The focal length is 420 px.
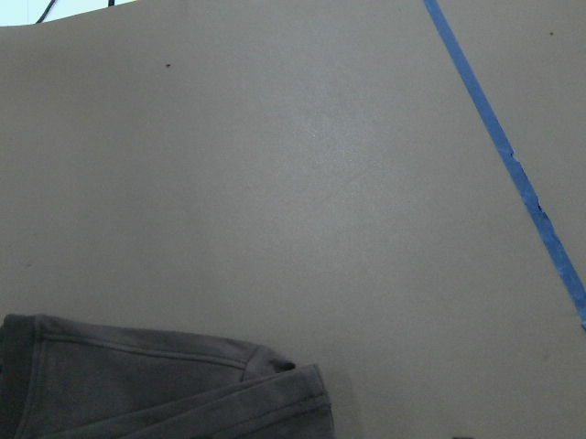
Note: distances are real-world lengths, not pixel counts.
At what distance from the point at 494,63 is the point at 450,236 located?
146 mm

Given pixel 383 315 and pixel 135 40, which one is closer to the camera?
pixel 383 315

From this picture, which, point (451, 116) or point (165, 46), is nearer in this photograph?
point (451, 116)

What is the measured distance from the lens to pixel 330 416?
0.23m

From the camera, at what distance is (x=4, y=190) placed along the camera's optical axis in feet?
0.98

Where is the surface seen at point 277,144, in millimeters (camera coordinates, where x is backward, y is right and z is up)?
(-301, -12, 53)

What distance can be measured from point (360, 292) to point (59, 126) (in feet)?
0.83

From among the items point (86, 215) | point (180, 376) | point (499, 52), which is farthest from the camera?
point (499, 52)

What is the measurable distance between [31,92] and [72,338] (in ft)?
0.66

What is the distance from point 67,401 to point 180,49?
0.26 m

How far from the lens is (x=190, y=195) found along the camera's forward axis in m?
0.29

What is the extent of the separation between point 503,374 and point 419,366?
0.150 feet

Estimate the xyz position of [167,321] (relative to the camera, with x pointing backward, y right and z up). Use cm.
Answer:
(-25.9, -7.8, -6.3)

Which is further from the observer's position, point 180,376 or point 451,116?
point 451,116

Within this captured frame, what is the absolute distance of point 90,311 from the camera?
26.4 cm

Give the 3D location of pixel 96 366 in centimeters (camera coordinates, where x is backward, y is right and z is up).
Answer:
(-25.0, -11.7, -8.8)

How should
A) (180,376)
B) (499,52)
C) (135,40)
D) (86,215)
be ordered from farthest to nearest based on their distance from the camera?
(135,40) > (499,52) > (86,215) > (180,376)

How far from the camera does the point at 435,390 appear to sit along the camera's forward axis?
0.773 feet

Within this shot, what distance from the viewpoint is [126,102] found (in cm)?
32.2

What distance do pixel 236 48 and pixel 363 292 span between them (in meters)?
0.21

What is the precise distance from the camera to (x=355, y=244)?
0.27m

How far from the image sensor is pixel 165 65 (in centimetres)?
33.4

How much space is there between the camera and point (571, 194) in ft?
0.90
